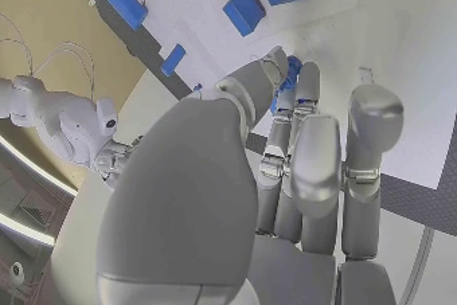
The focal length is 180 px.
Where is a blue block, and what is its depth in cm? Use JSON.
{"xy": [243, 7], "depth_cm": 10.4}
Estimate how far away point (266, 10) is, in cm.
11.1
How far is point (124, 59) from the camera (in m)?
1.39
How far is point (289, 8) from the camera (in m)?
0.10
